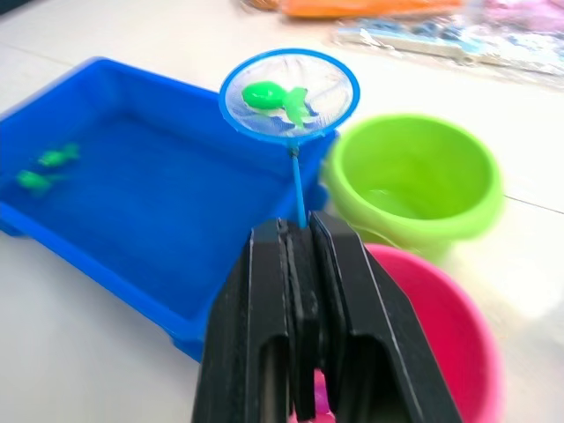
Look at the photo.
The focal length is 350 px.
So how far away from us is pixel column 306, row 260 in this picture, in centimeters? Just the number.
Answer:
7.3
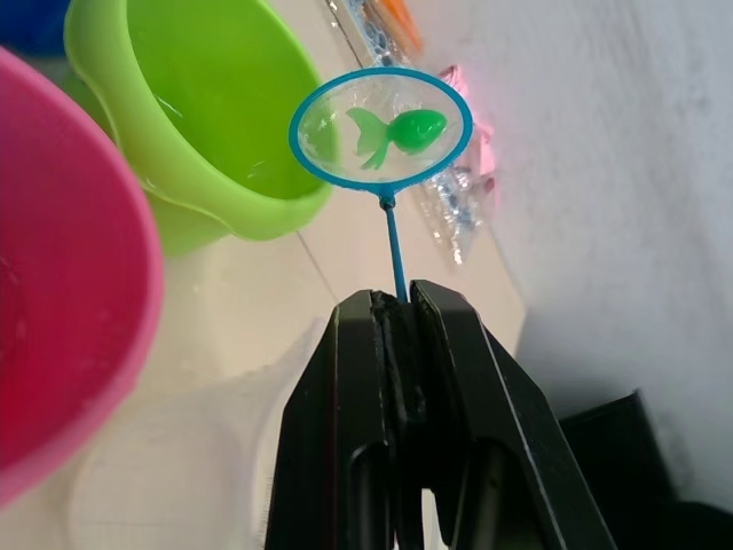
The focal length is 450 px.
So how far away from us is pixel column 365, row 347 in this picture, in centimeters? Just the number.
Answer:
6.6
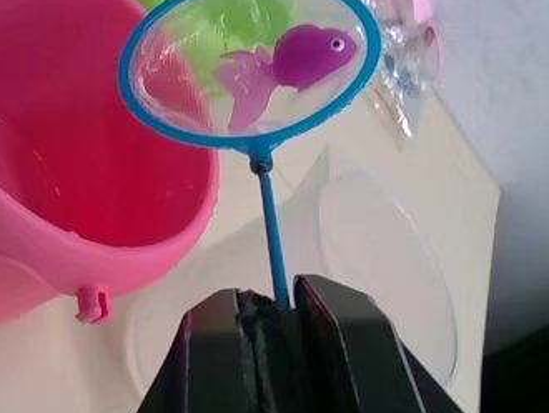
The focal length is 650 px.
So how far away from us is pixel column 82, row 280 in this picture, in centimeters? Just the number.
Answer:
17.0
